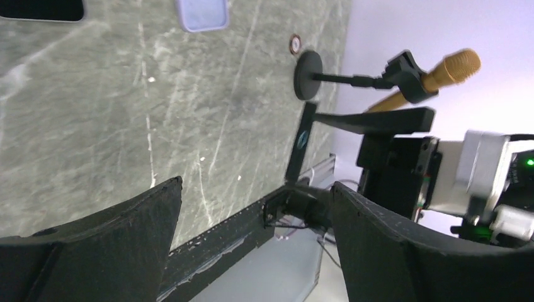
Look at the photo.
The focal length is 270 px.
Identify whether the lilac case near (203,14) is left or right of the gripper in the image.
left
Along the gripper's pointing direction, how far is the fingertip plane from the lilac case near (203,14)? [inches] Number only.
11.1
